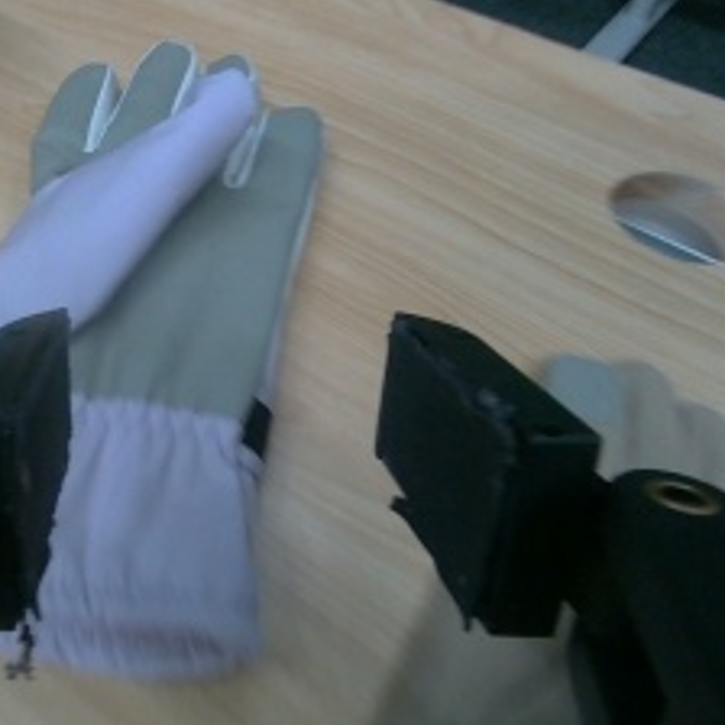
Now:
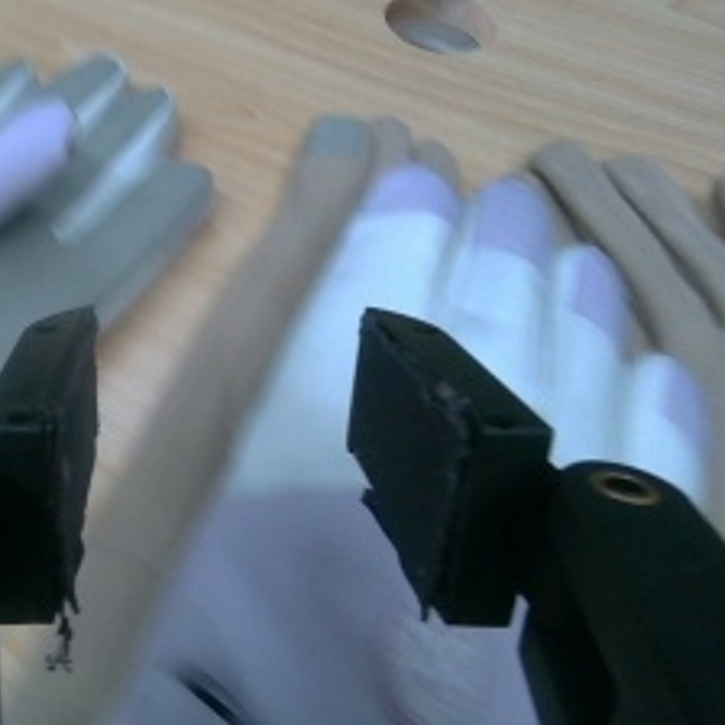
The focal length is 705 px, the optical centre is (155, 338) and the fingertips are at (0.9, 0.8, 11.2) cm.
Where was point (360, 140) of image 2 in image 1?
[614, 394]
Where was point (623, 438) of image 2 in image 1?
out of view
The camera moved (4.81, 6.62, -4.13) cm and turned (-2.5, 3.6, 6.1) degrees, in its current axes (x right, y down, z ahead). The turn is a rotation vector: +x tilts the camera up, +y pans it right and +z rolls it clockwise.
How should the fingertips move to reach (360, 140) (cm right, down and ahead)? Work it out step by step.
In image 1: (614, 394)
Lens distortion: small
With the camera's turn undone = (614, 394) rotated by (2.5, -3.6, -6.1) degrees = (555, 317)
Shift in x = 555 − 360 = 195 px
Pixels from centre = 555 − 155 = 400 px
Depth = (focal length × move right − pixels from centre × move ahead) / shift = (705 × 4.81 − 400 × (-4.13)) / 195 = (3391.05 − (-1652)) / 195 = 5043.05 / 195 = 25.9 cm
Right of the camera = (x − centre x) × depth / focal length = (360 − 155) × 25.9 / 705 = 7.5 cm
Down from the camera = (y − centre y) × depth / focal length = (140 − 338) × 25.9 / 705 = -7.3 cm
Offset = (right, down, depth) − fingertips = (7.5, -7.3, 25.9) − (0.9, 0.8, 11.2) = (6.6, -8.1, 14.7) cm
Between the fingers? no
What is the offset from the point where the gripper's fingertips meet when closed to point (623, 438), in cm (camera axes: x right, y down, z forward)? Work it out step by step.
In image 1: out of view, so can't triangulate
Depth ≈ 17.3 cm
Right of the camera = (x − centre x) × depth / focal length = (623 − 155) × 17.3 / 705 = 11.5 cm
Down from the camera = (y − centre y) × depth / focal length = (438 − 338) × 17.3 / 705 = 2.5 cm
Offset = (right, down, depth) − fingertips = (11.5, 2.5, 17.3) − (0.9, 0.8, 11.2) = (10.6, 1.7, 6.1) cm
Between the fingers? no
